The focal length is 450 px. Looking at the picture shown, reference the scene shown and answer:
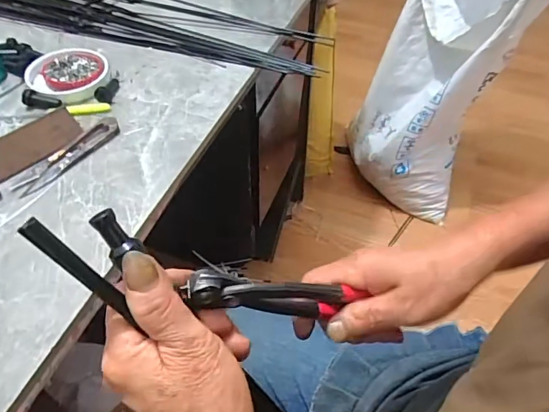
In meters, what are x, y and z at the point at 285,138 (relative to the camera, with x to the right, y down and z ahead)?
(0.044, -0.243, 1.620)

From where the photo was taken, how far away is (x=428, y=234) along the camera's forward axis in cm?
139.9

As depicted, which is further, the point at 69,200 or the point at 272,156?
the point at 272,156

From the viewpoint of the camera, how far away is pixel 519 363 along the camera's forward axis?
0.251 metres

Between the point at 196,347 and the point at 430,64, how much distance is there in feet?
3.985

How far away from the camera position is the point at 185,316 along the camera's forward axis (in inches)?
9.60

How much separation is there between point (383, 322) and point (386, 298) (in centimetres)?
1.6

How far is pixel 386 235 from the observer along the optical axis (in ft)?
4.536

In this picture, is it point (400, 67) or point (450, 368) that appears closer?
point (450, 368)

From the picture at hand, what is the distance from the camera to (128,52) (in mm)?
587

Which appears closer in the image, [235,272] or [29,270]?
[29,270]

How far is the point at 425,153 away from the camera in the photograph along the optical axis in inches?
51.05

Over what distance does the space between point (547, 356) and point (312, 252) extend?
108.3 cm

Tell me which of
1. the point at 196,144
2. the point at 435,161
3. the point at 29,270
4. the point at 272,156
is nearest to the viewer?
the point at 29,270

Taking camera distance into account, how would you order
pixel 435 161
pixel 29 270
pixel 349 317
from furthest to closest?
1. pixel 435 161
2. pixel 29 270
3. pixel 349 317

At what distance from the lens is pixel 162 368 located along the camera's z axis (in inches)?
9.21

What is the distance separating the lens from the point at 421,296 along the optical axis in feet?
0.944

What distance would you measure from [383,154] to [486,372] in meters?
1.056

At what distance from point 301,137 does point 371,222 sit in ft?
1.228

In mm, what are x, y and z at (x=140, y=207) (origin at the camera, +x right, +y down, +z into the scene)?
(-123, 1, 421)

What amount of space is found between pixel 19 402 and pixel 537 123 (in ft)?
6.981

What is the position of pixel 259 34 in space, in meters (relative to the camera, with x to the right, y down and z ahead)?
(-0.020, -0.240, 0.622)

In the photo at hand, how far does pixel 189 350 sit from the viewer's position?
0.779ft
